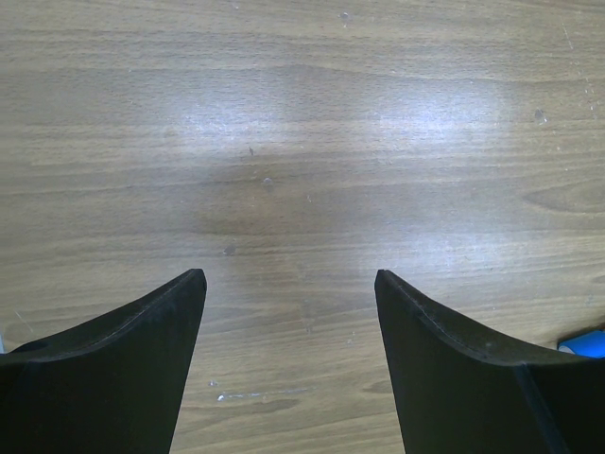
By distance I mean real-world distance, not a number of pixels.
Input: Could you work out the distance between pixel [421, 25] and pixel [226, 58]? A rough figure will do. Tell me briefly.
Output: Best guess: 0.12 m.
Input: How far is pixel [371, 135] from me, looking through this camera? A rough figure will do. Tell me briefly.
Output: About 0.24 m from the camera.
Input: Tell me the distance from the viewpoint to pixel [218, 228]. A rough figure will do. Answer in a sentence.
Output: The depth is 0.24 m.
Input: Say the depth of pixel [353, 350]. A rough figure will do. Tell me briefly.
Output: 0.27 m, roughly.
